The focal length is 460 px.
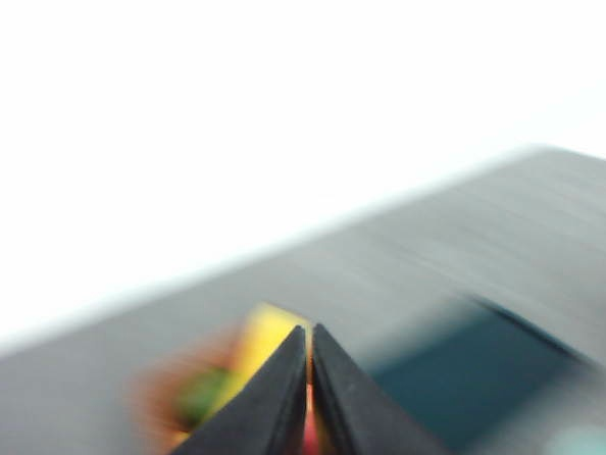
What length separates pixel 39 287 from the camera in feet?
2.255

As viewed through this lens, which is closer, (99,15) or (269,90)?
(99,15)

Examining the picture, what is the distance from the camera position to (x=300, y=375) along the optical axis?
9.9 centimetres

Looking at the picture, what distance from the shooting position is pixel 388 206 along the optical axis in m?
0.948

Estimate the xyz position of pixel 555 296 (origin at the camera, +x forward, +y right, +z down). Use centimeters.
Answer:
(65.8, 35.9, 9.8)

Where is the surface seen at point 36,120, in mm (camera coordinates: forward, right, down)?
(605, -343, -138)

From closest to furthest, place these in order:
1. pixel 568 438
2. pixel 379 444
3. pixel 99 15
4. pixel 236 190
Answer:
pixel 379 444 → pixel 568 438 → pixel 99 15 → pixel 236 190

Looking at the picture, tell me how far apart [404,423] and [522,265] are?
0.731m

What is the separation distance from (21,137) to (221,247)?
34.5 cm

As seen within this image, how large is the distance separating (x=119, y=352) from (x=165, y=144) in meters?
0.308

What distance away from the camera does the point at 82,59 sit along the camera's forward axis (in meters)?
0.603

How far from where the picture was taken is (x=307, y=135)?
829 millimetres

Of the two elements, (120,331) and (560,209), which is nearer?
(120,331)

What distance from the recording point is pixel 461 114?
981mm

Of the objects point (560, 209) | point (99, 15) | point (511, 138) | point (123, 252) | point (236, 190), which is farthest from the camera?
point (511, 138)

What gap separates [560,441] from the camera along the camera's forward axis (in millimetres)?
469

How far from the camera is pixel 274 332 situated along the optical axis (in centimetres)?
51.8

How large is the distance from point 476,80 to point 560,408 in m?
0.689

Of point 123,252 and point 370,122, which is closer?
point 123,252

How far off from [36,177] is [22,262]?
0.417 ft

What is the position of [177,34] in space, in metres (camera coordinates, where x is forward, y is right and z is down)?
(0.650, -0.175, -0.269)

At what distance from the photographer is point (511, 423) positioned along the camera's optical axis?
48.9 centimetres

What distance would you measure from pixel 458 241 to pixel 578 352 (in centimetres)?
28.4
